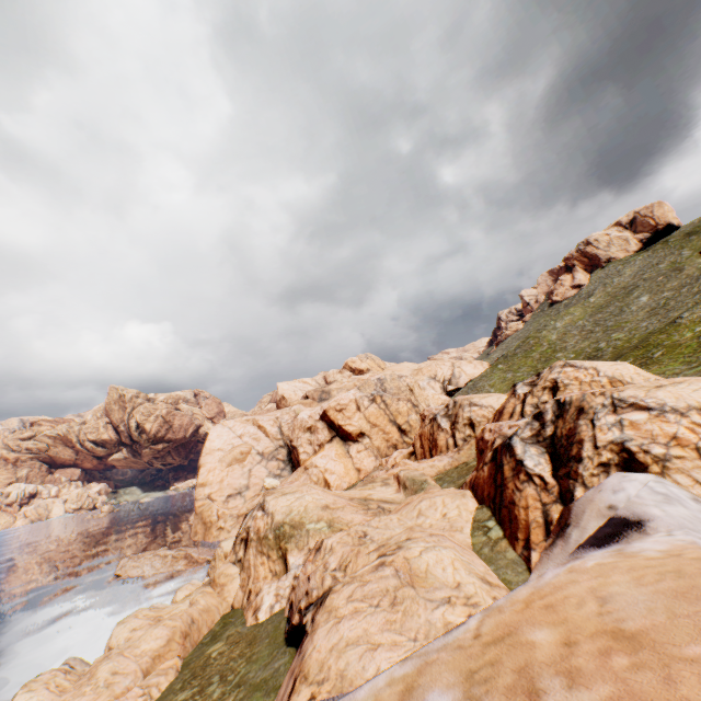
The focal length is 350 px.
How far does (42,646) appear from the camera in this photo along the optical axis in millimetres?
29828

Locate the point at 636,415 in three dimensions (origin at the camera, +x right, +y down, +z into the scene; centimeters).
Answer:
(1191, 271, 1457)

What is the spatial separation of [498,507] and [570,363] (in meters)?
17.9

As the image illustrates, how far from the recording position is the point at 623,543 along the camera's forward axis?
13.1ft

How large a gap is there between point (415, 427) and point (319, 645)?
57.2m

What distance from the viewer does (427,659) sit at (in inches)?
127

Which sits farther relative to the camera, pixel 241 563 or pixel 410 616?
pixel 241 563

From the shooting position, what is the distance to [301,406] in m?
77.2

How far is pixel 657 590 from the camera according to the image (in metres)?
2.84

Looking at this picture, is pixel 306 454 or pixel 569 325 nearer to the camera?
pixel 306 454

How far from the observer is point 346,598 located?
13414 millimetres

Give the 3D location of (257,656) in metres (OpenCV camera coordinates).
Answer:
(-4.51, 14.93, 17.09)

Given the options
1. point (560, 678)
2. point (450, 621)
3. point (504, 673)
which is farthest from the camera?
point (450, 621)

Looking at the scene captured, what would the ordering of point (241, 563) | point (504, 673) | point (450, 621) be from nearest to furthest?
1. point (504, 673)
2. point (450, 621)
3. point (241, 563)

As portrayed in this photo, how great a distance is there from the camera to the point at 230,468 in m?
68.4

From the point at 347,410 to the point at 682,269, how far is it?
7011 cm

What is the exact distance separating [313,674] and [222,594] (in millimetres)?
19731

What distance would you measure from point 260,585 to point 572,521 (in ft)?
80.6

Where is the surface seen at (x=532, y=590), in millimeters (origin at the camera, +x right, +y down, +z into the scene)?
(1858, 2449, 3570)

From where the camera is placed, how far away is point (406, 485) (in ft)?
108

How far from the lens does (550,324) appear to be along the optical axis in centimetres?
7988

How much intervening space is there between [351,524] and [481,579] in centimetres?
1331

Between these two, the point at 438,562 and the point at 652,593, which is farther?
the point at 438,562
